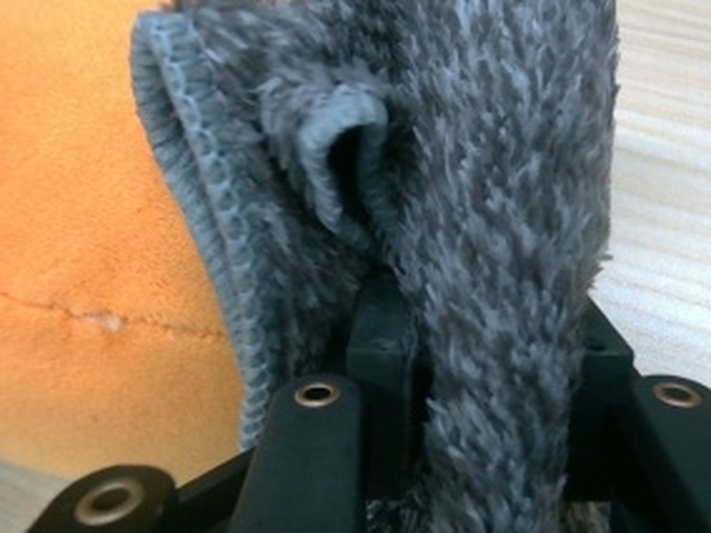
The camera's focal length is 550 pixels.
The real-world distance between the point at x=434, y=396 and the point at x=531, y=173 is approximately 32 mm.
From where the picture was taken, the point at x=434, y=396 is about 72 mm away.
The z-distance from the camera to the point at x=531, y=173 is 65 mm.
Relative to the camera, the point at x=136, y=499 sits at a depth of 60 mm.
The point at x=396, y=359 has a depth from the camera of 72 mm.
